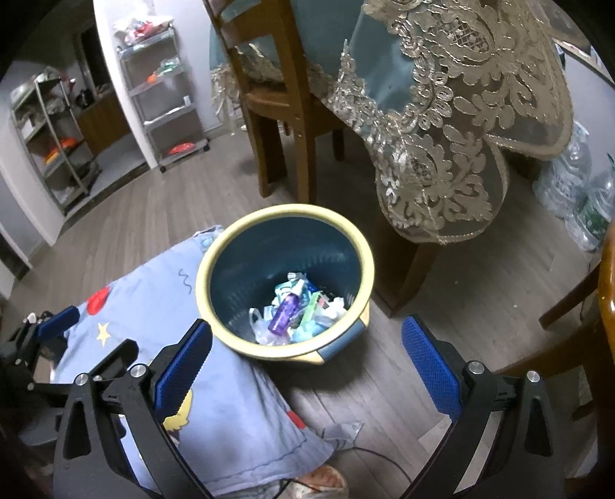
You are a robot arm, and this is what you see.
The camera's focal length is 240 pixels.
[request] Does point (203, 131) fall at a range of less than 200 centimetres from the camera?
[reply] Yes
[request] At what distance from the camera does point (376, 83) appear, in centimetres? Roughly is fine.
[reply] 22 centimetres
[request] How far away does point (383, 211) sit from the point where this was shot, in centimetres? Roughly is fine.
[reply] 35 centimetres
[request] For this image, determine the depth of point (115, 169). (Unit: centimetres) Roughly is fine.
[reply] 153 centimetres
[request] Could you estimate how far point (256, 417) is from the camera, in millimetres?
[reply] 229 millimetres
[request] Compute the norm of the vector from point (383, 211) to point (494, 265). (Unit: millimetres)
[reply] 524 millimetres
